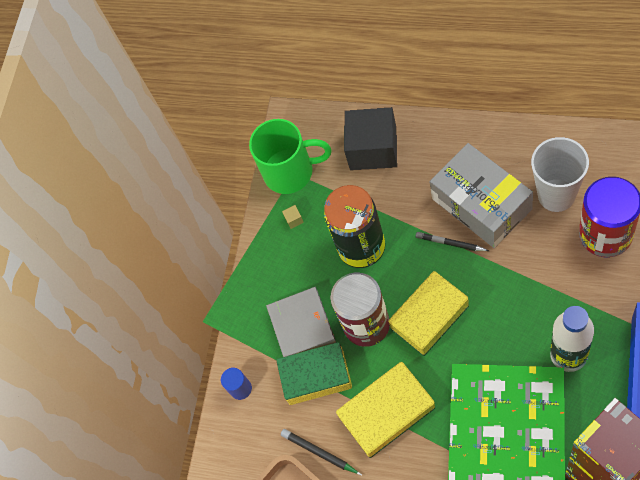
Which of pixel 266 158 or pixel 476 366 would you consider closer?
pixel 476 366

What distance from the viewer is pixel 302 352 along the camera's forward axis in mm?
1411

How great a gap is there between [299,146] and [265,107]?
2.902 feet

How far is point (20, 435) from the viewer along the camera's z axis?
1381 millimetres

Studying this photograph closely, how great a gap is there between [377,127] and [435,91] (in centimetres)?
81.6

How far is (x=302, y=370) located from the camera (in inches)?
55.14

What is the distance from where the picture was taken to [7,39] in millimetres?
2539

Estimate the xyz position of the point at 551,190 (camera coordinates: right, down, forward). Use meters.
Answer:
(0.313, -0.067, 1.391)

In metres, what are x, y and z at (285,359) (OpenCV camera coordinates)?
(-0.047, 0.164, 1.411)

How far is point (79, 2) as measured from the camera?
1.431 meters

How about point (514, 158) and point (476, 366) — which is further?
point (514, 158)

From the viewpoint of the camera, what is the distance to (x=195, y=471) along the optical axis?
1.406 m

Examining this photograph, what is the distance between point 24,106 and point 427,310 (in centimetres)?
59.4

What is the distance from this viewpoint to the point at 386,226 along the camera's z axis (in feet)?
4.932

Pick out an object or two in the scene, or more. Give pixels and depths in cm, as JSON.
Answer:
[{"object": "bottle", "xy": [571, 339], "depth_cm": 127.0}, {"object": "pen", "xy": [449, 242], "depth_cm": 146.7}]

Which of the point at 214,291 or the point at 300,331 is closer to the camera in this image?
the point at 300,331

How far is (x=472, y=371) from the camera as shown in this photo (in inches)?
54.30

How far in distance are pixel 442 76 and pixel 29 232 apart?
47.15 inches
